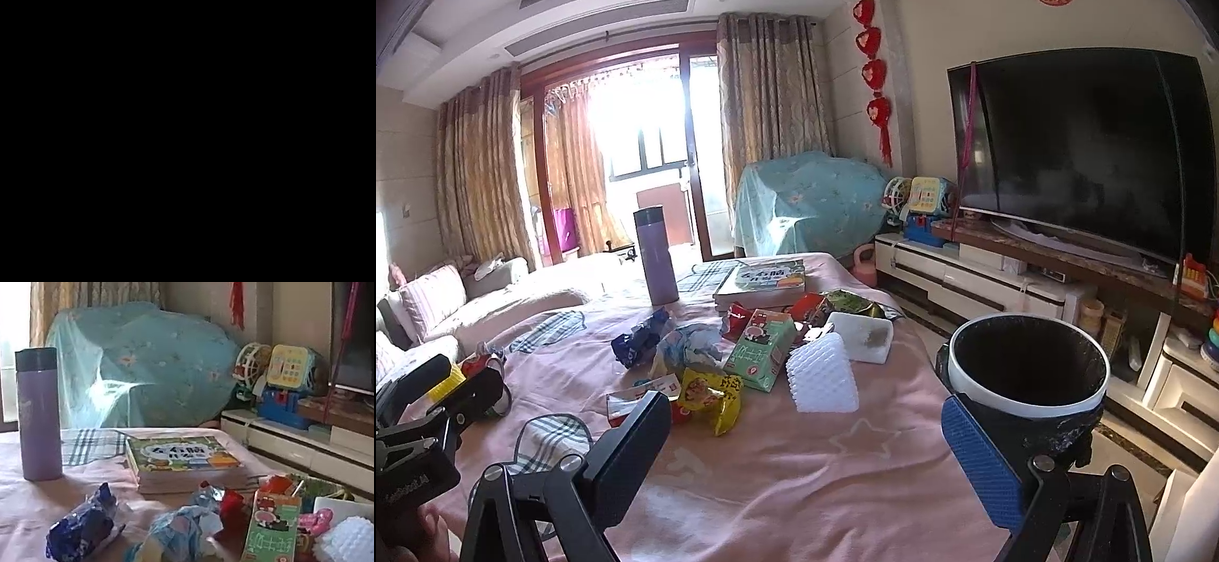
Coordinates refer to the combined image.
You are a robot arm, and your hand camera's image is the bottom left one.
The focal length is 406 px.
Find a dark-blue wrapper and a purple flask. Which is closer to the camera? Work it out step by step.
Dark-blue wrapper: at (84, 534), depth ≈ 36.2 cm
Purple flask: at (39, 415), depth ≈ 55.6 cm
Depths: 36.2 < 55.6
Closer: dark-blue wrapper
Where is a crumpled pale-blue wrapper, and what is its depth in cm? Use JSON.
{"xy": [176, 542], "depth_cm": 32.2}
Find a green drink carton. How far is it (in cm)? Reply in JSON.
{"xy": [272, 536], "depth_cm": 34.3}
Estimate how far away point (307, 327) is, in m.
1.720
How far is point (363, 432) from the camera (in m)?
1.209
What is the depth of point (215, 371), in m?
1.846
